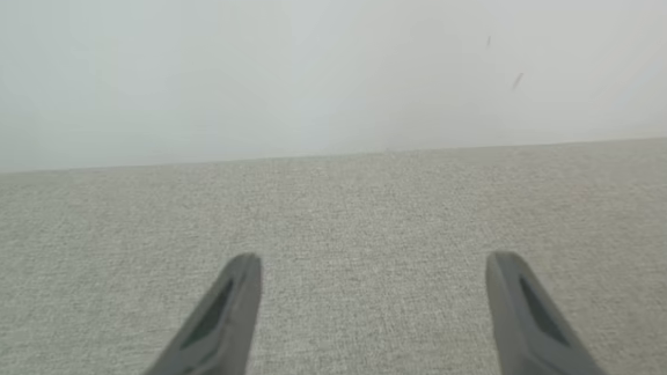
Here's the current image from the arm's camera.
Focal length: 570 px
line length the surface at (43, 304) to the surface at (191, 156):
31.5 cm.
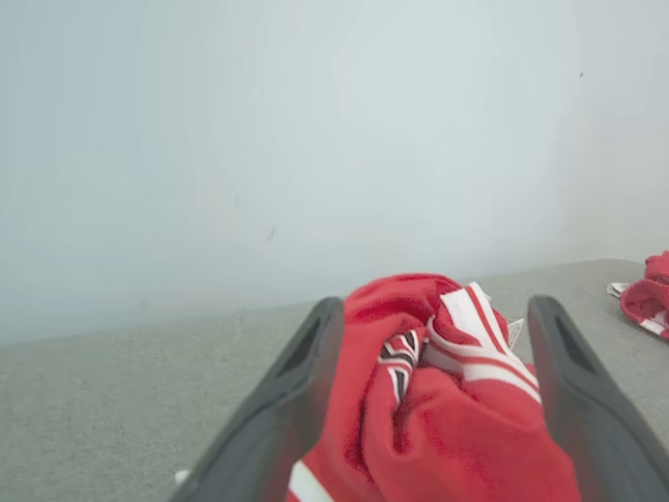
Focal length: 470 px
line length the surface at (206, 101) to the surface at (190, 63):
3.2 cm.
